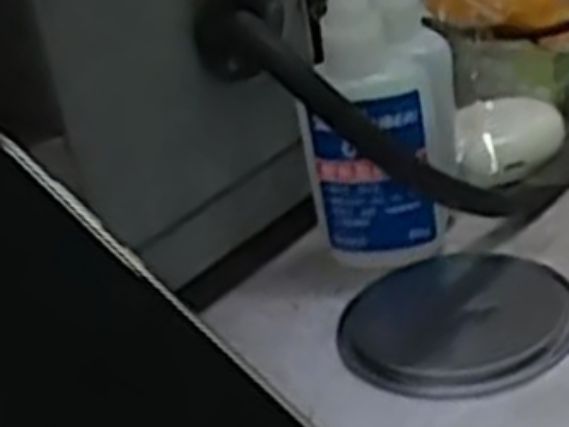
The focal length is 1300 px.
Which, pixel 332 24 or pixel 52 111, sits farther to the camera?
pixel 332 24

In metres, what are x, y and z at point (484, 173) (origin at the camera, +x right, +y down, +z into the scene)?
(0.080, -0.016, 0.514)

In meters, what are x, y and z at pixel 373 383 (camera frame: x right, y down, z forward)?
(0.029, 0.055, 0.420)

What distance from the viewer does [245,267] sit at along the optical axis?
49.7cm

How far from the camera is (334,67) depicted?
45.4 centimetres

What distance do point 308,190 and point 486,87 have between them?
0.356 feet

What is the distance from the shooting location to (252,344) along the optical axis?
450 mm

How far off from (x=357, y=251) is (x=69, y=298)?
0.149 metres

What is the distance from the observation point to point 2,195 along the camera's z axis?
1.225ft

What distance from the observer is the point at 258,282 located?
0.488m

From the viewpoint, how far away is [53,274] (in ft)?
1.210

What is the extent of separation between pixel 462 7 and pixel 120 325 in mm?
265

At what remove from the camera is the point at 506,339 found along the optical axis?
0.420 metres

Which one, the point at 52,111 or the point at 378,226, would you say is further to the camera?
the point at 378,226

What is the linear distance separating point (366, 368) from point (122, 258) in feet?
0.320

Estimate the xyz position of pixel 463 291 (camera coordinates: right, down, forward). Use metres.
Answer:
(0.063, 0.027, 0.456)

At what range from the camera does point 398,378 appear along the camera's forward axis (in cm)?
41.9

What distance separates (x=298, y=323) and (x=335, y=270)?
0.111 ft

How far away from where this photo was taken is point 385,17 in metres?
0.463

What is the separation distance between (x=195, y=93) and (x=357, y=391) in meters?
0.118
